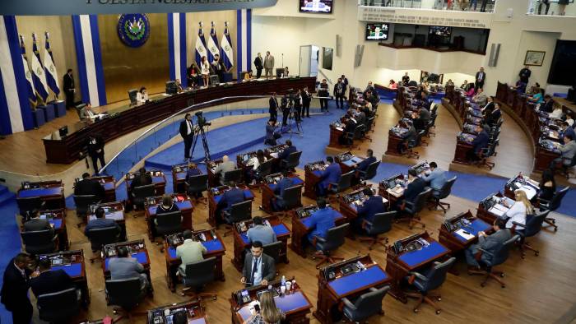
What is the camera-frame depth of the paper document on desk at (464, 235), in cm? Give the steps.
Edge pixels: (455, 230), (472, 239)
Physical size parallel to the image plane ≈ 33.8 cm
Size in the image = √((472 - 455)² + (239 - 230)²) = 19 px
Focal length ≈ 440 px
Distance = focal length × physical size / size in the image = 440 × 33.8 / 19 = 782.7 cm
